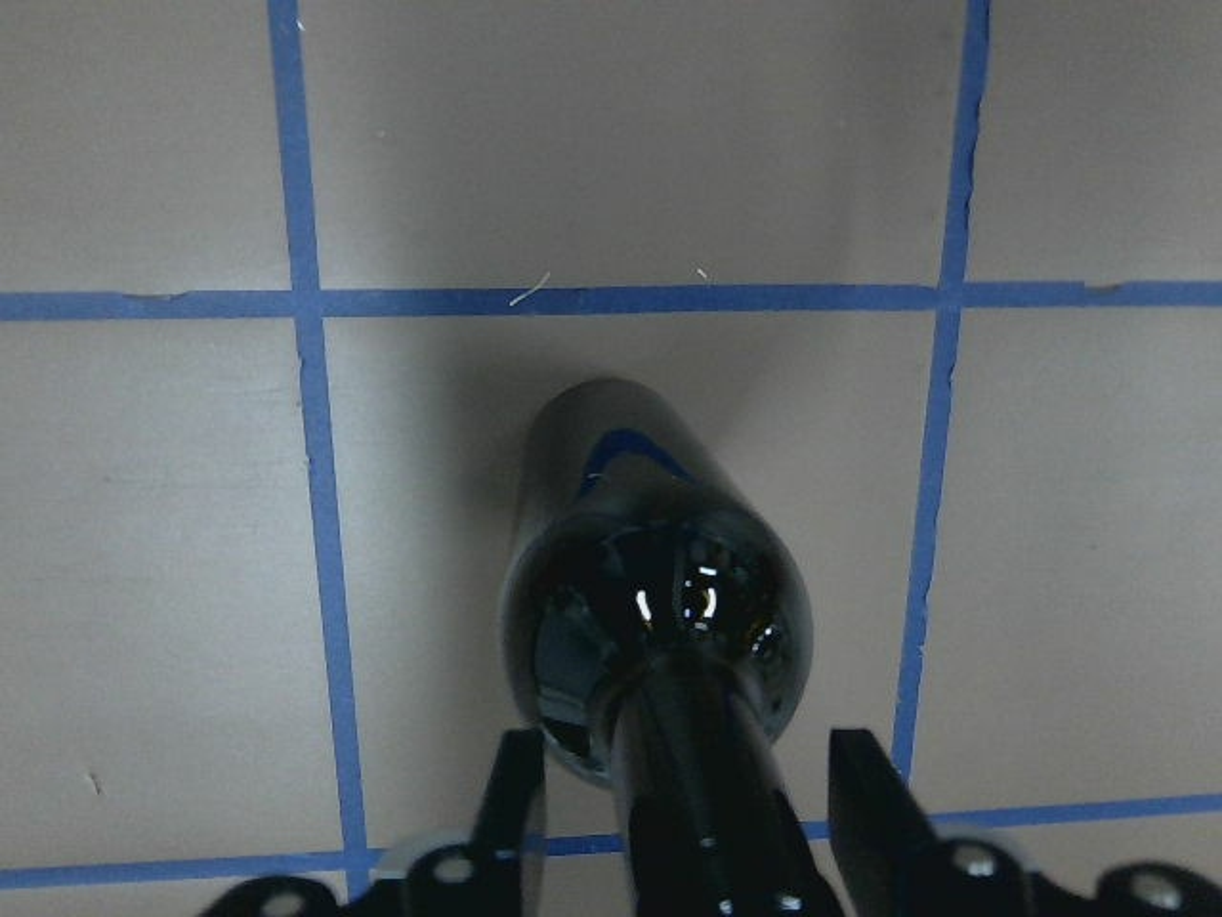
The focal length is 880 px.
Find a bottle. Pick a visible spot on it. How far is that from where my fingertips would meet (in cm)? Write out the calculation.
Where the fingertips would meet: at (684, 778), depth ≈ 16.0 cm
Bottle: at (655, 616), depth ≈ 17.7 cm
Ahead = object depth - fingertip depth = 17.7 - 16.0 = 1.7 cm
Right of the fingertips ≈ -0.5 cm
Down from the fingertips ≈ -2.6 cm
Distance = √(ahead² + right² + down²) = √(1.7² + (-0.5)² + (-2.6)²) = 3.1 cm
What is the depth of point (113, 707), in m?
0.354
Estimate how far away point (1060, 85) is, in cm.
32.0
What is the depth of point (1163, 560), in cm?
37.7
